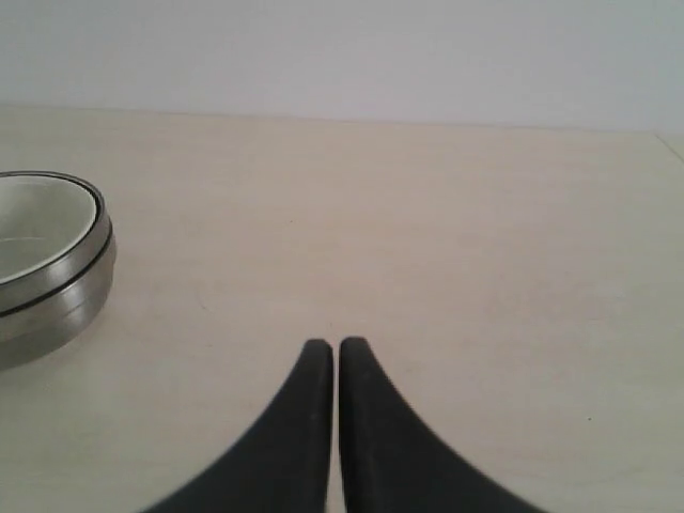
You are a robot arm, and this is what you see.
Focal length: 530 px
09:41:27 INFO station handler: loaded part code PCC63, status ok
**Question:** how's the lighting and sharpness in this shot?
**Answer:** soft, even light, slightly blurry

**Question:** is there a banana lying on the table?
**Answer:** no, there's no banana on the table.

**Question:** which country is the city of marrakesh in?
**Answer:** marrakesh is in morocco.

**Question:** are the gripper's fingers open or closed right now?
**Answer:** closed, or very nearly

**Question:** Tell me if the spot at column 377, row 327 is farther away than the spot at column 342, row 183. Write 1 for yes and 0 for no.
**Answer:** 0

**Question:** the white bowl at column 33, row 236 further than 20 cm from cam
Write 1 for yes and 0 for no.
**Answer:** 1

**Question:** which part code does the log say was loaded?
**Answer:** the log says part code PCC63 was loaded.

